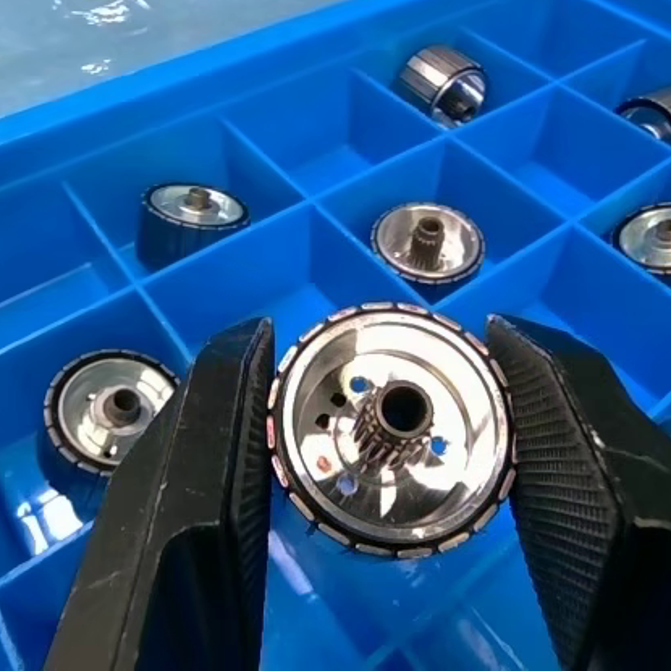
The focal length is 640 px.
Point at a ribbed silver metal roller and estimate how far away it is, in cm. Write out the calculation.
Position in the image: (388, 400)
Opposite edges: (390, 304), (390, 555)
Size in the image = 555 - 304 = 251 px
Real size ≈ 3.5 cm
Distance = focal length * real size / size in the image = 640 * 3.5 / 251 = 8.9 cm
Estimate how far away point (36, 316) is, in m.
0.19
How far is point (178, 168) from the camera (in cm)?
20.4
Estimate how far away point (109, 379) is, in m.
0.15
